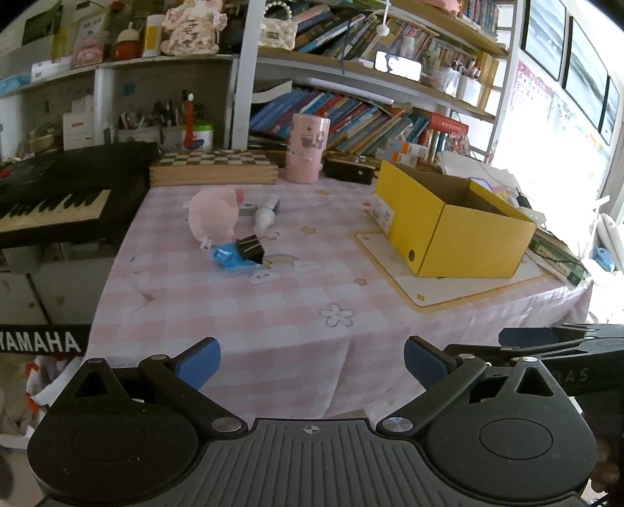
nearest to cam (the spot at (x=220, y=231)|the spot at (x=396, y=247)) ... the spot at (x=220, y=231)
viewer distance to the crinkled blue packet at (x=228, y=257) ... 13.5 in
real distance the crinkled blue packet at (x=228, y=257) to the spot at (x=507, y=77) ... 47.2 in
Euclidean distance the pink checked tablecloth at (x=273, y=312) to the spot at (x=220, y=231) ... 5.6 in
the pink checked tablecloth at (x=273, y=312) distance to camera ... 12.2 in
the spot at (x=125, y=146) distance from lens ... 23.1 in
camera depth of the spot at (x=245, y=373) ... 10.9 in
the spot at (x=229, y=282) z distance from camera ... 13.3 in
